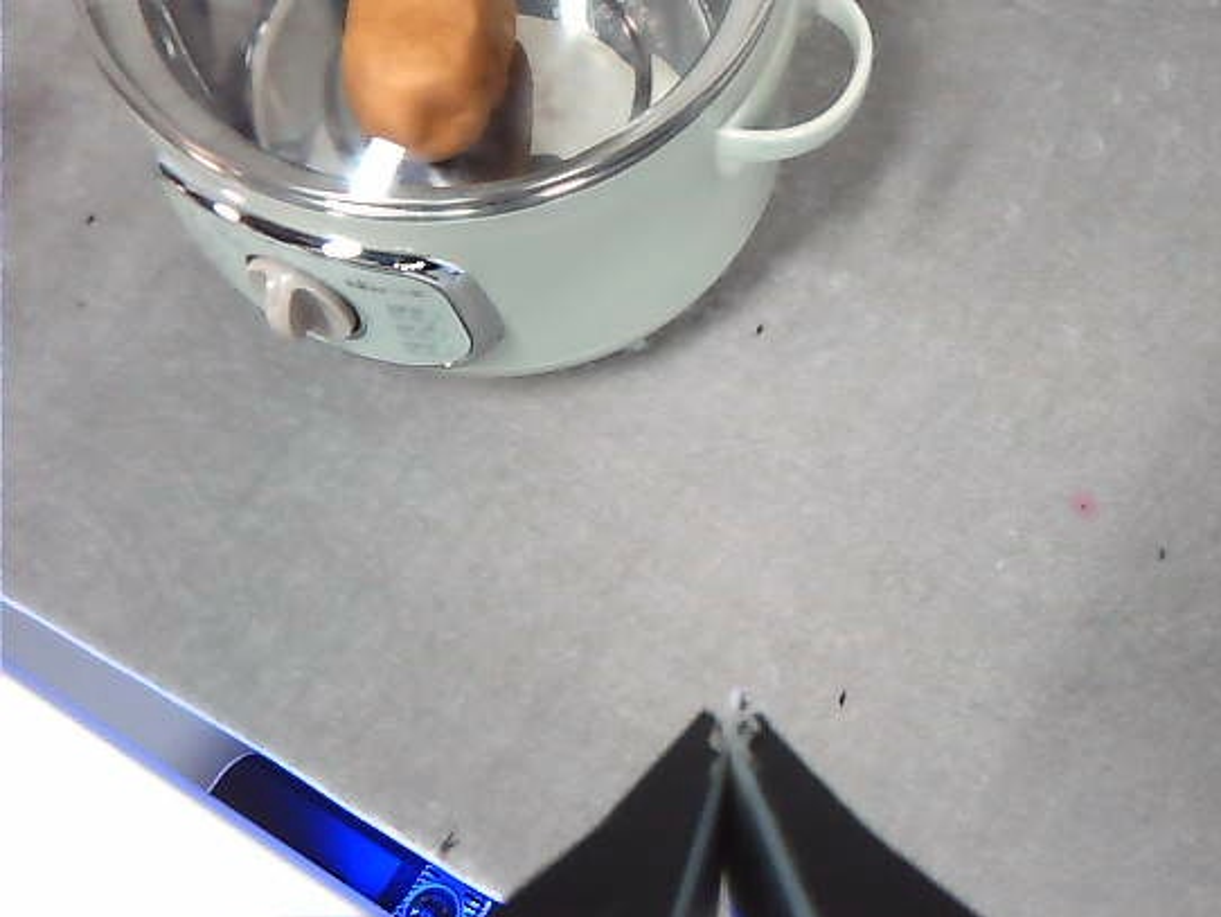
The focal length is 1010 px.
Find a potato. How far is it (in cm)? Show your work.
Position in the image: (426, 68)
Endpoints: (343, 81), (507, 81)
Apparent size = 507 - 343 = 164 px
Actual size ≈ 5.9 cm
Depth = focal length · actual size / apparent size = 1010 · 5.9 / 164 = 36.3 cm
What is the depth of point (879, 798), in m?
0.40
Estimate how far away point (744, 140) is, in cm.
34.1
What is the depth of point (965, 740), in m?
0.41
